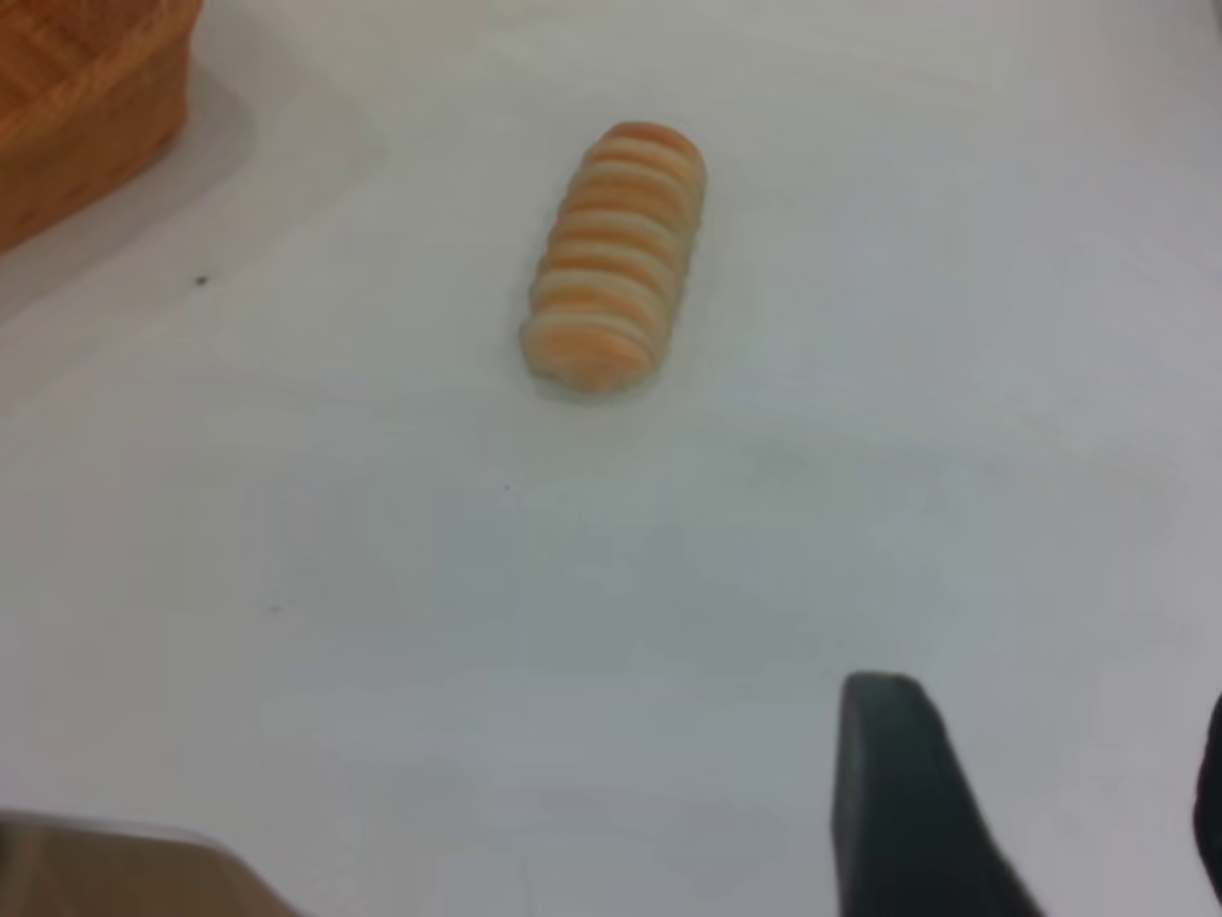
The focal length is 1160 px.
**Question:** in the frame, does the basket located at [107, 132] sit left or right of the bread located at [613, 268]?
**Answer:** Left.

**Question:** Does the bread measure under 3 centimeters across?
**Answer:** No.

